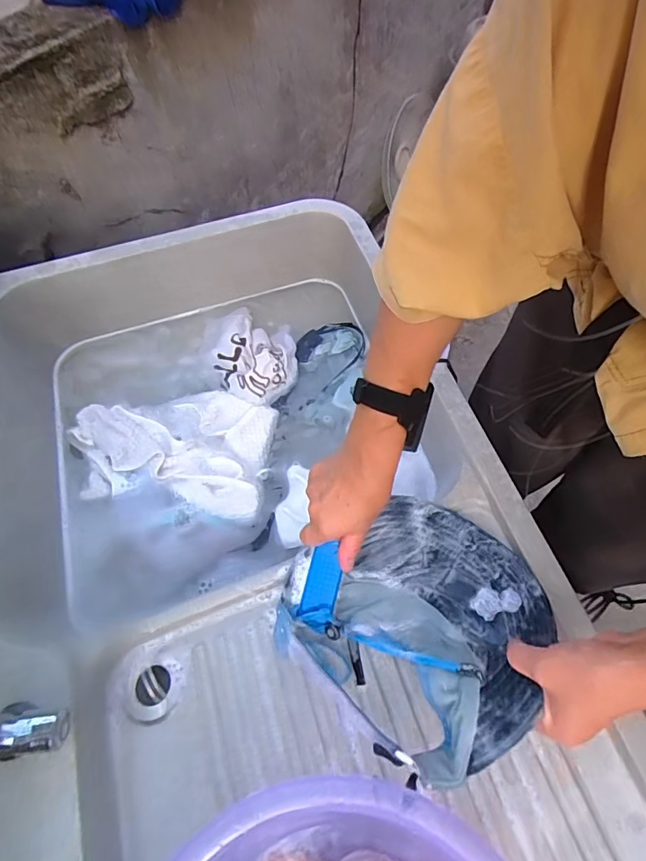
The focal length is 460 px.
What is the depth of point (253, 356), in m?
0.737
